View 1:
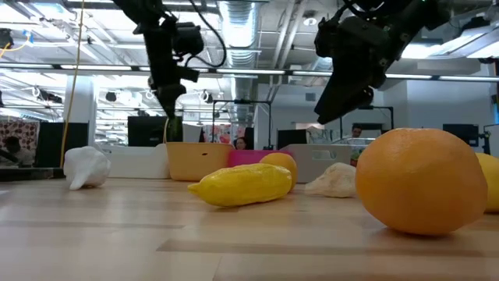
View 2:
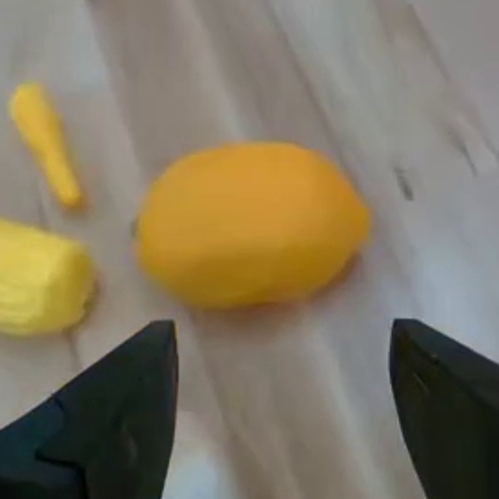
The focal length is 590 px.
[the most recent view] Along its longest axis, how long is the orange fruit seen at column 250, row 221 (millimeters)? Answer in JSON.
{"result_mm": 75}
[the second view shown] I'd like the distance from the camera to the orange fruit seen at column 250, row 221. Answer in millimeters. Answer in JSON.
{"result_mm": 176}
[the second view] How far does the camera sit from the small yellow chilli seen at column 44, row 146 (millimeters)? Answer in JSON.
{"result_mm": 239}
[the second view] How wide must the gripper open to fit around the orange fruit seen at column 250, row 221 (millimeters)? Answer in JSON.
{"result_mm": 51}
